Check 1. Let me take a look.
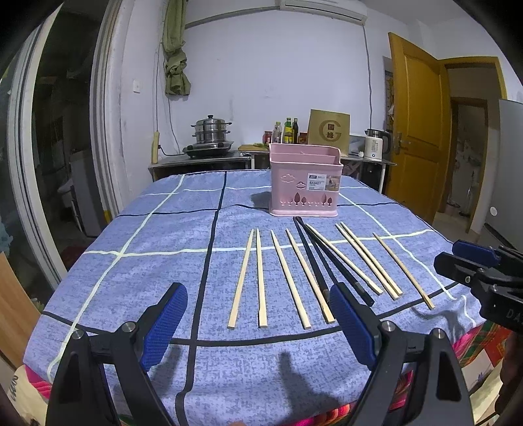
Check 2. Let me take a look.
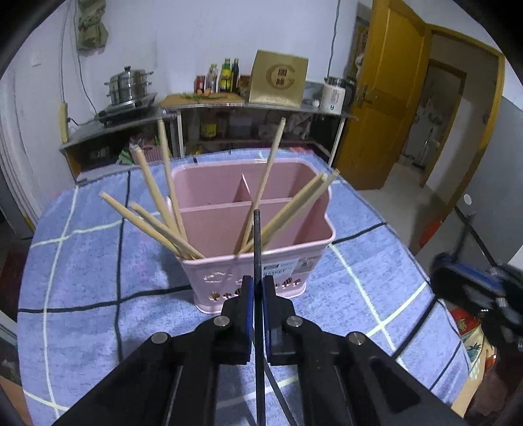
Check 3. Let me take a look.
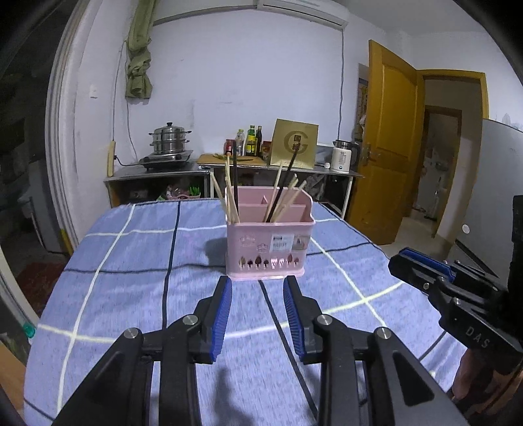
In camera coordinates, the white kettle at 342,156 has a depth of 127 cm.
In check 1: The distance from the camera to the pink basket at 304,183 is 38 cm.
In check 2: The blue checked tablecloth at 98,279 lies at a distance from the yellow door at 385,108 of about 186 cm.
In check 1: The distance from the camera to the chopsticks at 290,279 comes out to 24 cm.
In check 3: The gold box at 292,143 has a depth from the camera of 119 cm.
